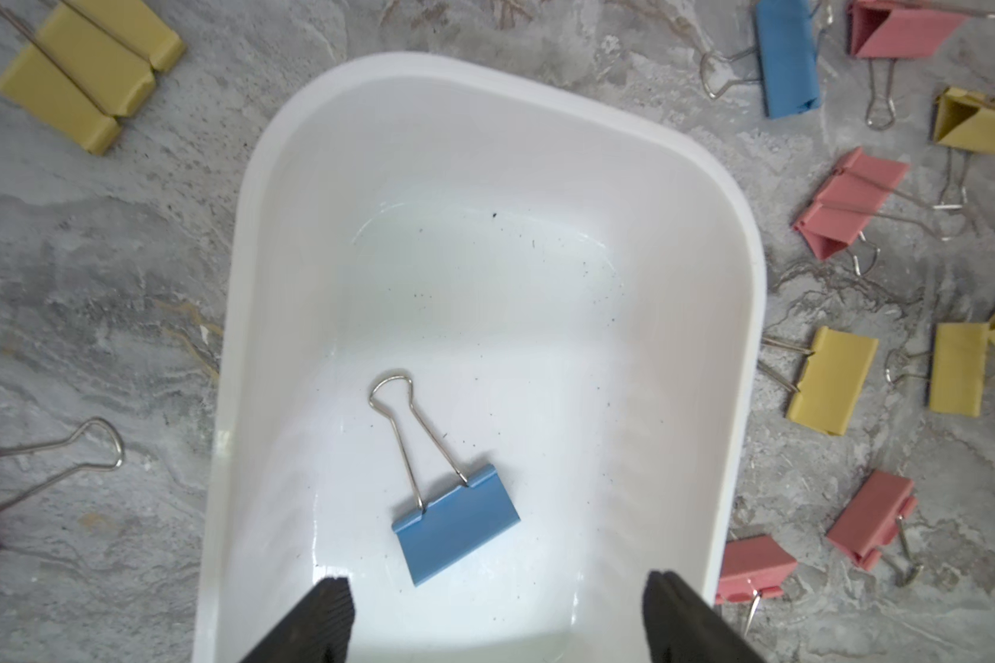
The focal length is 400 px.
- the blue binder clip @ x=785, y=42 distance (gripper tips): 25.0 centimetres
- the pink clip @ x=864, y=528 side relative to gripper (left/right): right
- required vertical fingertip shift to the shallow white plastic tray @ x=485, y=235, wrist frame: up 5.7 centimetres
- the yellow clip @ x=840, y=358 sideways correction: right 18.1 centimetres
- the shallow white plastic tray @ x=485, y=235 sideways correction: left 0.5 centimetres
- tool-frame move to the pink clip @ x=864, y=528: right 21.0 centimetres, down 9.3 centimetres, forward 10.0 centimetres
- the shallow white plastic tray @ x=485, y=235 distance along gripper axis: 11.4 centimetres
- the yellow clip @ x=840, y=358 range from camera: 20.9 centimetres
